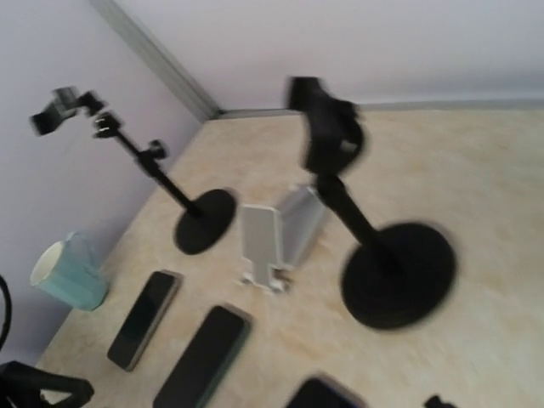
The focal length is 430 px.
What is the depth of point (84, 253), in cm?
75.2
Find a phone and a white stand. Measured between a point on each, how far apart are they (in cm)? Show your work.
Phone: at (154, 301), depth ~ 59.1 cm
White stand: at (287, 233), depth ~ 52.0 cm
Difference in the image plane ~ 21.0 cm
Depth difference = 59.1 - 52.0 = 7.1 cm
Distance = sqrt(difference in the image plane**2 + depth difference**2) = sqrt(21.0**2 + 7.1**2) = 22.2 cm
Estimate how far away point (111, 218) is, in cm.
83.3
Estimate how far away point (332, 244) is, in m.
0.477
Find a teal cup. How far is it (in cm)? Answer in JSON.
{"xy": [65, 272], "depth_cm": 63.4}
